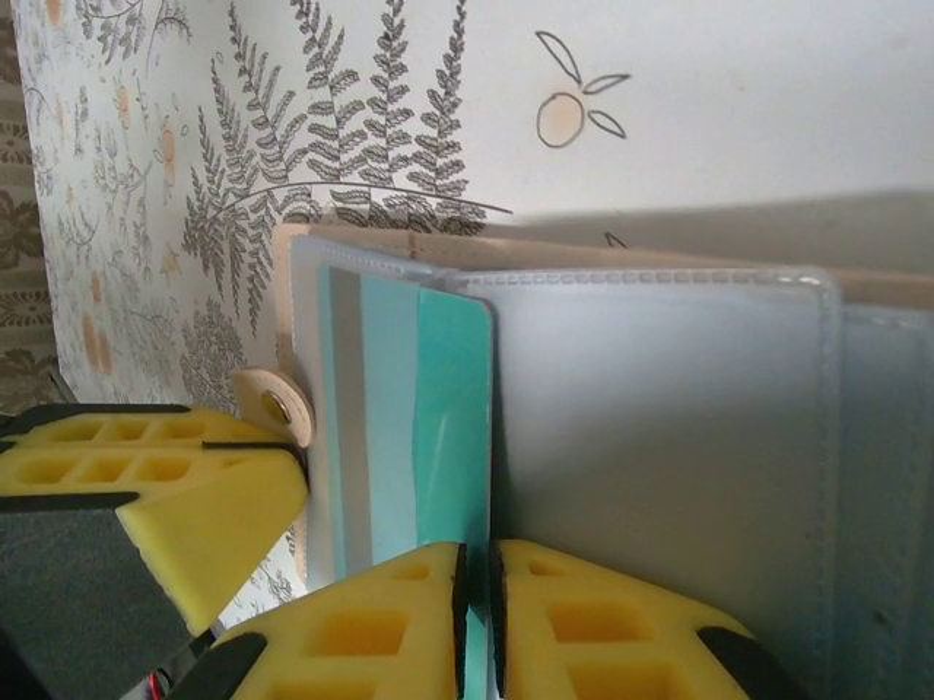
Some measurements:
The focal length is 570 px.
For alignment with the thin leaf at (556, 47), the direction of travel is right.
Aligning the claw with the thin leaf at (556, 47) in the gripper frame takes 11 mm right and 77 mm up.
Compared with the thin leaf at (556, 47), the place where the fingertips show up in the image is lower.
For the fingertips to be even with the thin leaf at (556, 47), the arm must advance 24 mm.
